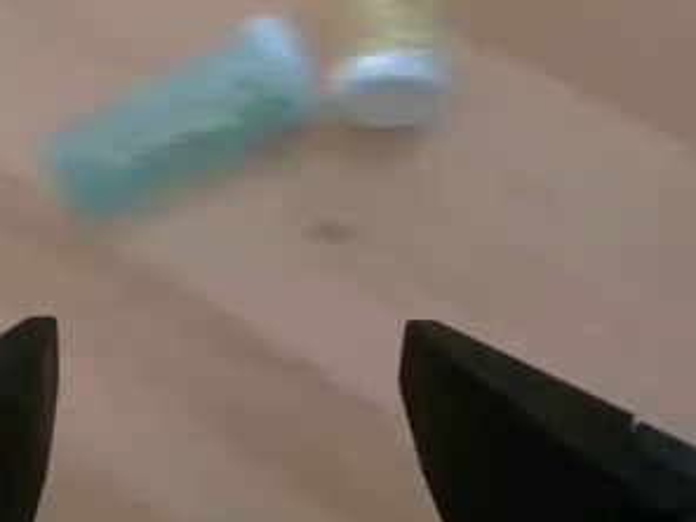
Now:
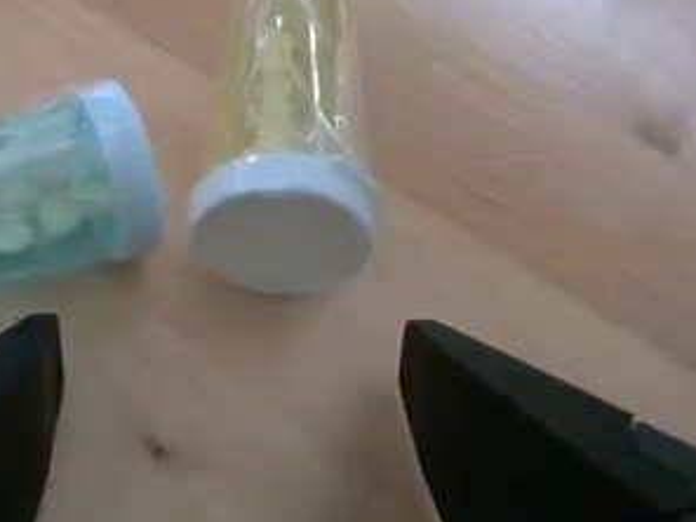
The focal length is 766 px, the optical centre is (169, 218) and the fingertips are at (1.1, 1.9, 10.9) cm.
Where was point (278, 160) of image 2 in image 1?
[380, 56]
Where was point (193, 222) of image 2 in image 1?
[333, 93]
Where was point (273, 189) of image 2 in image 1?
[377, 76]
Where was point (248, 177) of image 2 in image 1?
[361, 69]
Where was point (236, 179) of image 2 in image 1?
[354, 70]
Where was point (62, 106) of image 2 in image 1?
[245, 42]
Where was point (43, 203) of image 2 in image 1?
[242, 98]
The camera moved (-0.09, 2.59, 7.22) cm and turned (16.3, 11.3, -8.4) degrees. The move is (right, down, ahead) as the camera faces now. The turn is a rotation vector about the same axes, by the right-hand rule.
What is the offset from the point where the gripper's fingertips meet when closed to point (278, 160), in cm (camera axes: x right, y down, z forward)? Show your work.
Same point in image 1: (380, 56)
Lens distortion: small
With the camera's turn undone = (380, 56) rotated by (-16.3, -11.3, 8.4) degrees = (226, 298)
Disparity in y = 298 − 160 = 138 px
Pixels from centre = 298 − 218 = 80 px
Depth = (focal length × move down − pixels from centre × move ahead) / disparity = (766 × 2.59 − 80 × 7.22) / 138 = (1983.94 − 577.6) / 138 = 1406.34 / 138 = 10.2 cm
Right of the camera = (x − centre x) × depth / focal length = (278 − 169) × 10.2 / 766 = 1.5 cm
Down from the camera = (y − centre y) × depth / focal length = (160 − 218) × 10.2 / 766 = -0.8 cm
Offset = (right, down, depth) − fingertips = (1.5, -0.8, 10.2) − (1.1, 1.9, 10.9) = (0.4, -2.7, -0.7) cm
Would the fingertips close on that exact spot? no
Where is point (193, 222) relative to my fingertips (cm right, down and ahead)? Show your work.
Same point in image 1: (333, 93)
Lens distortion: small
With the camera's turn undone = (333, 93) rotated by (-16.3, -11.3, 8.4) degrees = (179, 326)
Disparity in y = 326 − 222 = 104 px
Pixels from centre = 326 − 218 = 108 px
Depth = (focal length × move down − pixels from centre × move ahead) / disparity = (766 × 2.59 − 108 × 7.22) / 104 = (1983.94 − 779.76) / 104 = 1204.18 / 104 = 11.6 cm
Right of the camera = (x − centre x) × depth / focal length = (193 − 169) × 11.6 / 766 = 0.4 cm
Down from the camera = (y − centre y) × depth / focal length = (222 − 218) × 11.6 / 766 = 0.1 cm
Offset = (right, down, depth) − fingertips = (0.4, 0.1, 11.6) − (1.1, 1.9, 10.9) = (-0.7, -1.8, 0.7) cm
Would the fingertips close on that exact spot? maybe
